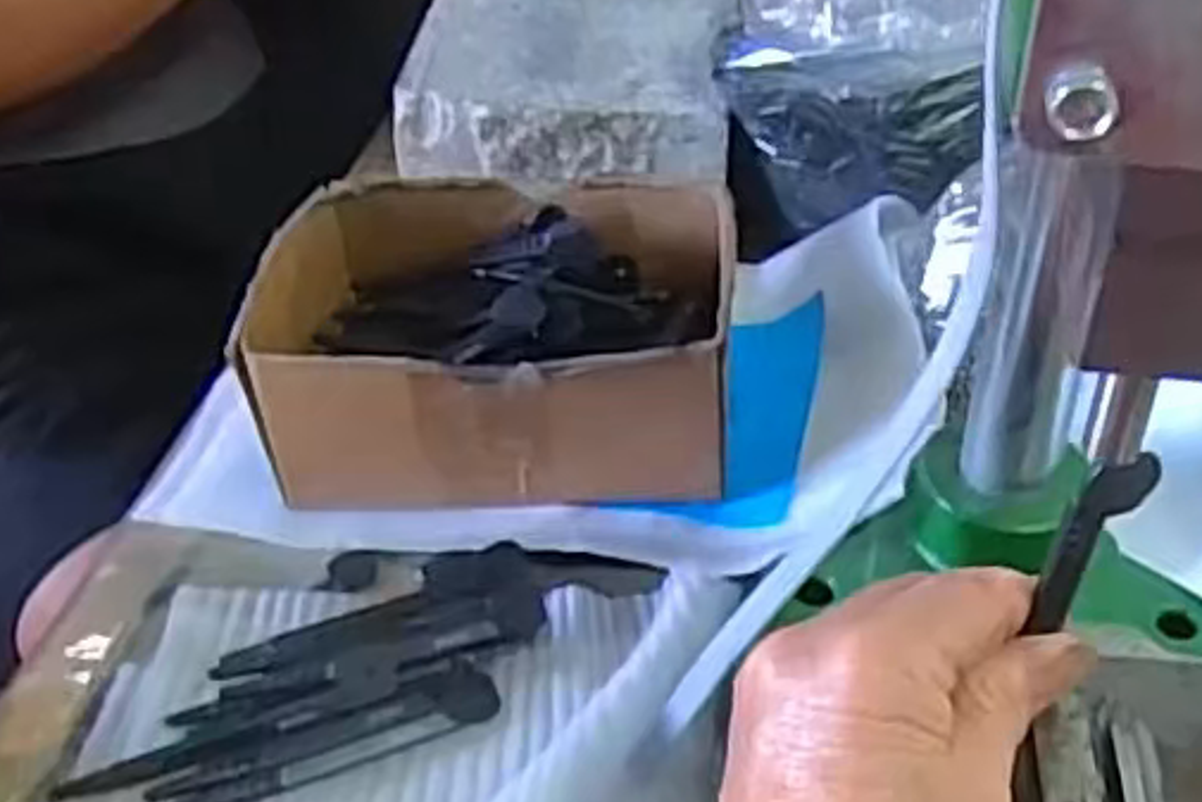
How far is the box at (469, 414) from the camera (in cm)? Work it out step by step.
Opposite edges: (229, 344), (725, 344)
Physical size ≈ 18.5 cm
Size in pixels = 725 − 229 = 496 px
Focal length ≈ 1380 px
Depth = focal length × physical size ÷ size in pixels = 1380 × 18.5 ÷ 496 = 51.5 cm
